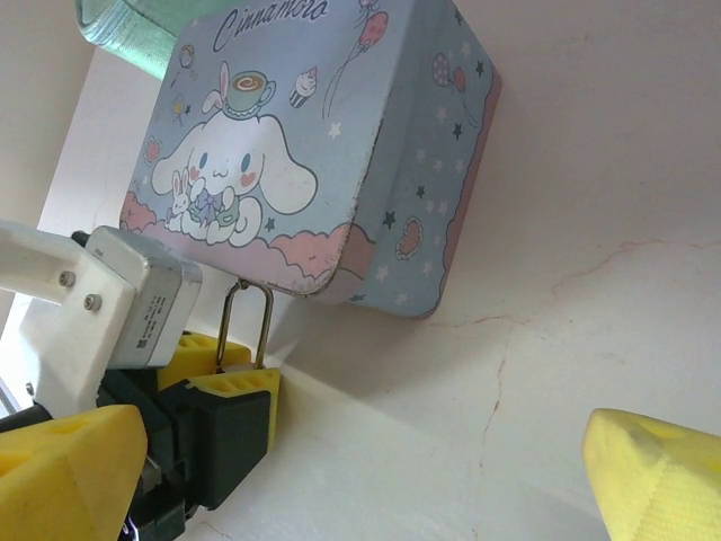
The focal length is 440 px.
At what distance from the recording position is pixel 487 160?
0.651 ft

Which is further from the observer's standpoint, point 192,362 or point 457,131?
point 192,362

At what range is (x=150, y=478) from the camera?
0.16 m

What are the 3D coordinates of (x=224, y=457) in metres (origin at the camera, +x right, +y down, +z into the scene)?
(-0.058, 0.081, 0.192)

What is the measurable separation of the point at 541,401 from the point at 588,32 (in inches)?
5.95

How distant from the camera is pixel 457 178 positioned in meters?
0.19

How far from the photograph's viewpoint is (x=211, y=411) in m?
0.18

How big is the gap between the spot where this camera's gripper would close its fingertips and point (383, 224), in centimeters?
8.0

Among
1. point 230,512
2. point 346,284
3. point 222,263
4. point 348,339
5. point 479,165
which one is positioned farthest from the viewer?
point 230,512

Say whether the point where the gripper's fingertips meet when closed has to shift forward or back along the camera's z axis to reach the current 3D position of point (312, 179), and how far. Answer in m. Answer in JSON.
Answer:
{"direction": "forward", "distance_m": 0.062}

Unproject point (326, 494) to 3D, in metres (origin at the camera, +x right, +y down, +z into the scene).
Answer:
(-0.016, 0.108, 0.213)

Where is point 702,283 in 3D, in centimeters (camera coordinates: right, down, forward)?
(11.0, 0.4, 14.0)

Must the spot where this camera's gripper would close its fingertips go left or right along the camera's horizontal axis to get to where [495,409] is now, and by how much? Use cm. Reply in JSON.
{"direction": "right", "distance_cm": 5.2}

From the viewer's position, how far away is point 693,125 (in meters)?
0.15

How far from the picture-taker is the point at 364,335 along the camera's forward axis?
0.721ft

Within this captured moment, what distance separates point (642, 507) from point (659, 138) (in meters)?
0.13

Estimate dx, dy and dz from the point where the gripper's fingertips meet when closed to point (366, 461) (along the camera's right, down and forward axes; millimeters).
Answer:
(3, 54, 109)

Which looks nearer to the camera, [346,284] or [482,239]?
[346,284]

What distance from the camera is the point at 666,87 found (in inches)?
6.27

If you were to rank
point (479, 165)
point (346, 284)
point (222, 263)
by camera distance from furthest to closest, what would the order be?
point (479, 165), point (222, 263), point (346, 284)

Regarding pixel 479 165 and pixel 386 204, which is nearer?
pixel 386 204

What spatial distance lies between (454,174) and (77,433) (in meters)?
0.16

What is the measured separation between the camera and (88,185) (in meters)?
0.52

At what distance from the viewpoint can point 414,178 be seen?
6.47 inches

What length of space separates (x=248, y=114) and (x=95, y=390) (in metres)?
0.12

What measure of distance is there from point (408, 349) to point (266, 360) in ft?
0.32

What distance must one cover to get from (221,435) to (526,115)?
189mm
